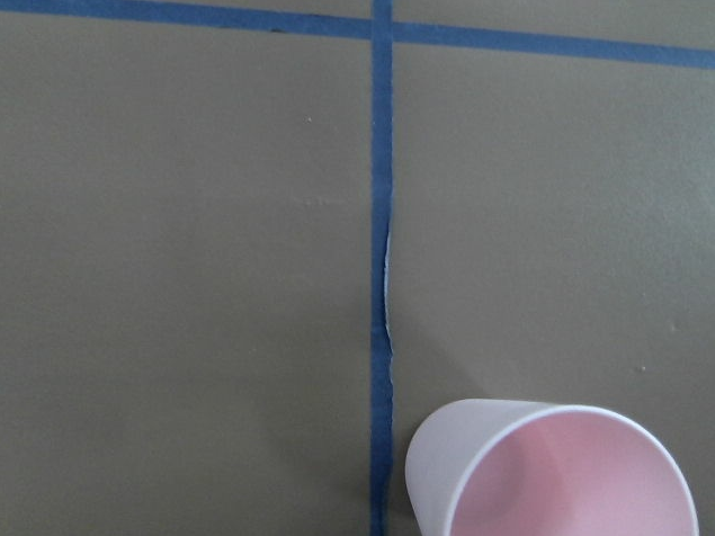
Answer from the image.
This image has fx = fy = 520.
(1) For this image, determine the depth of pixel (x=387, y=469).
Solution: around 0.223 meters
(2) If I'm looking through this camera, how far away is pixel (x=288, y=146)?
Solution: around 0.230 meters
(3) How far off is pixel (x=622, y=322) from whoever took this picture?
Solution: around 0.245 meters
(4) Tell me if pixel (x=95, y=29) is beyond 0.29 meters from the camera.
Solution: no
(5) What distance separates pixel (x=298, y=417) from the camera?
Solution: around 0.219 meters
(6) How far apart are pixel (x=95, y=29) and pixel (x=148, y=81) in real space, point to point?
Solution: around 0.031 meters
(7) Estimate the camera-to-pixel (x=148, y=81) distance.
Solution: around 0.224 meters
